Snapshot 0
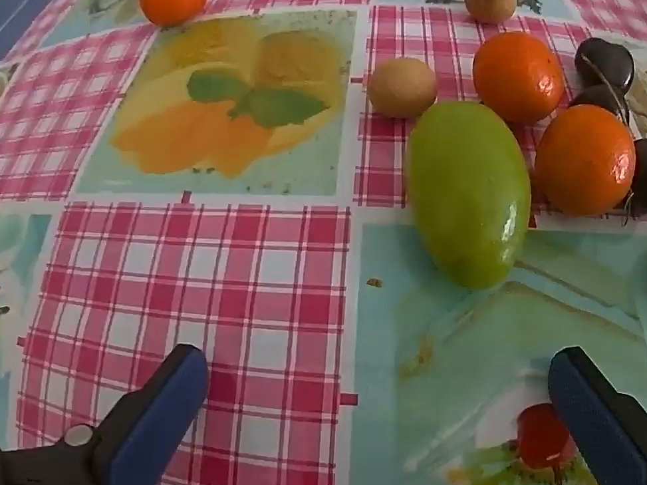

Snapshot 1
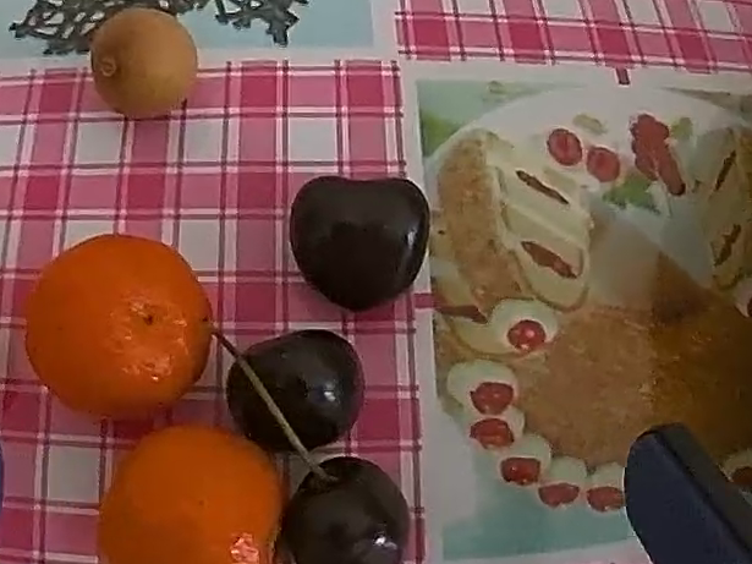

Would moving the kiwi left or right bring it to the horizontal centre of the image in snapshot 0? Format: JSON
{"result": "left"}
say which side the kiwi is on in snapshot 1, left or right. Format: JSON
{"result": "left"}
